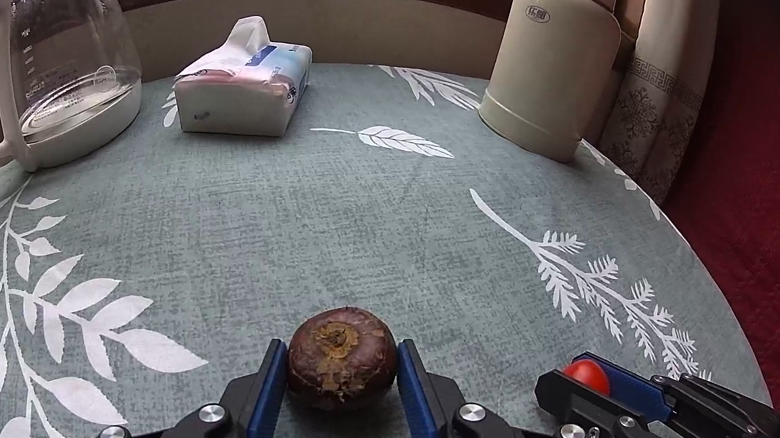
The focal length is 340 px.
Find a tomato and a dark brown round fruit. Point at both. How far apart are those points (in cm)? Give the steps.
Tomato: pixel (587, 372), depth ~ 11.3 cm
Dark brown round fruit: pixel (341, 355), depth ~ 11.2 cm
Difference across the image ~ 10.7 cm
Depth difference = 11.3 - 11.2 = 0.1 cm
Distance = sqrt(difference across the image**2 + depth difference**2) = sqrt(10.7**2 + 0.1**2) = 10.7 cm
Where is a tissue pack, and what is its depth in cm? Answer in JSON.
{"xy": [246, 87], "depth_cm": 22.0}
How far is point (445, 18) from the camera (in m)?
0.432
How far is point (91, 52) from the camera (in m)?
0.190
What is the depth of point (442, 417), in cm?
7.9
